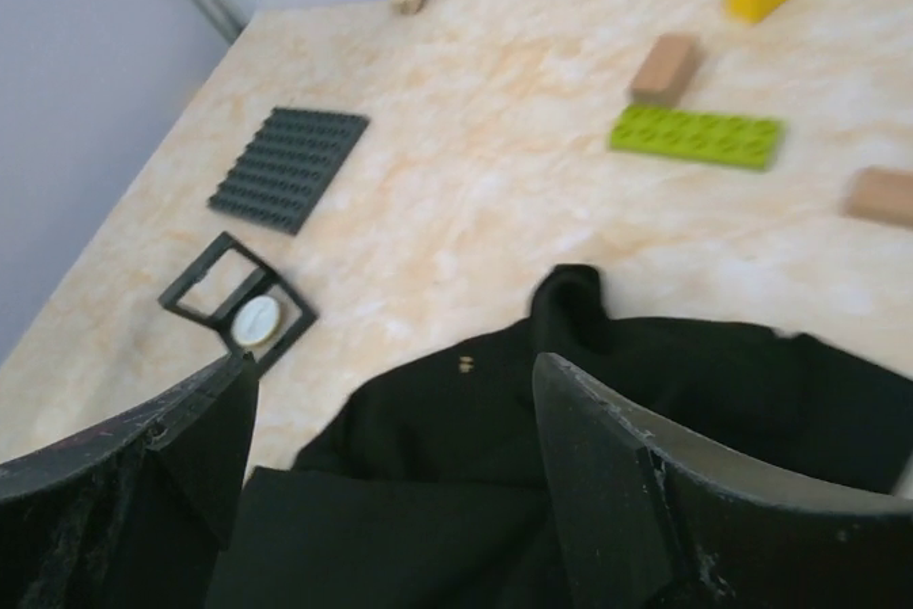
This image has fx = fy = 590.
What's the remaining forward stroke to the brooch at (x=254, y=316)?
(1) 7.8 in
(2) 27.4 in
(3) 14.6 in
1

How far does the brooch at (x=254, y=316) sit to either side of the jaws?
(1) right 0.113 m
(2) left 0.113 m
2

